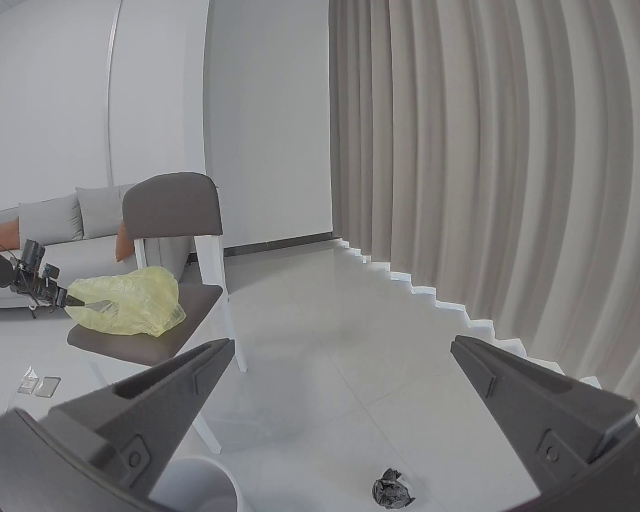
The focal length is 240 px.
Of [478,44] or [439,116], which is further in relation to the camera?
[439,116]

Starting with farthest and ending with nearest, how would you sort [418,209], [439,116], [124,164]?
[124,164] → [418,209] → [439,116]

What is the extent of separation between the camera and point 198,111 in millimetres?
1141

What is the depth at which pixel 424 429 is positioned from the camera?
634 mm

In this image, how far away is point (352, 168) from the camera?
1.858 metres

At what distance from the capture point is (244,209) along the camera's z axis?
2.125 metres

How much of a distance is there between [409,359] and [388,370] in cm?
11.2

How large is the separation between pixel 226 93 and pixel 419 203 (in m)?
1.887

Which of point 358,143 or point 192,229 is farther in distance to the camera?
point 358,143

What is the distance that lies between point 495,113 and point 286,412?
54.87 inches

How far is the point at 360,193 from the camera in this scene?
1.865m

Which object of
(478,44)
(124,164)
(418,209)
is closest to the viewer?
(478,44)

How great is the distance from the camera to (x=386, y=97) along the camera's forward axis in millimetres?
1337

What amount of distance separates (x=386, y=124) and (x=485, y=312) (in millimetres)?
1299

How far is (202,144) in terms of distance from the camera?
120.5cm

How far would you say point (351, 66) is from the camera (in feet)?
5.081

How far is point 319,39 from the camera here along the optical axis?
1790 mm

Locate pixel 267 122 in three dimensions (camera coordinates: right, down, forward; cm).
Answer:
(-50.0, -120.0, 193.9)

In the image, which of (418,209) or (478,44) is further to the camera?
(418,209)

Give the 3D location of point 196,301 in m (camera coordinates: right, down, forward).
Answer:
(-0.364, 0.139, 0.661)

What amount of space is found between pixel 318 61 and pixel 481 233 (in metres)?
2.186

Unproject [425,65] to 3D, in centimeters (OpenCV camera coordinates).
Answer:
(55.8, -100.8, 94.1)

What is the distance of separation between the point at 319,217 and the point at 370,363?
168.5cm
